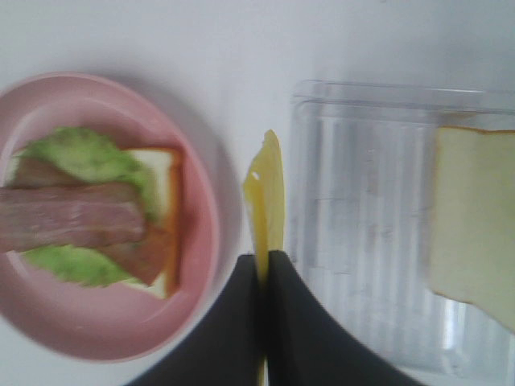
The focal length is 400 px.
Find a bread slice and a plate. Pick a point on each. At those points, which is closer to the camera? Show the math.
Bread slice: pixel (472, 229), depth: about 23.1 cm
Plate: pixel (115, 322), depth: about 31.0 cm
Compare the depths: 23.1 < 31.0
Answer: bread slice
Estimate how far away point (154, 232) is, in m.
0.267
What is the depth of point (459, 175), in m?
0.244
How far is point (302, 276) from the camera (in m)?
0.293
